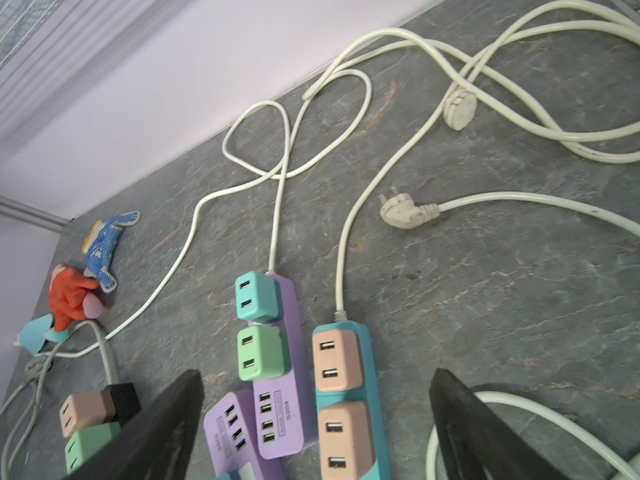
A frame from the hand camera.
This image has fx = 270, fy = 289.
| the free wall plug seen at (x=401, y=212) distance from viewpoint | 27.3 cm |
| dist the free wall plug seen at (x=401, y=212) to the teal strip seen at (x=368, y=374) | 14.6 cm |
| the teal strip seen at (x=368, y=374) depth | 24.4 cm |
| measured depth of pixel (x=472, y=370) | 22.8 cm |
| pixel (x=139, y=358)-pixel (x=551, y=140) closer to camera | pixel (x=551, y=140) |
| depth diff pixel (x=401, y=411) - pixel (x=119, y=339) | -20.9 cm |
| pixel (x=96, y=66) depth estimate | 43.1 cm |
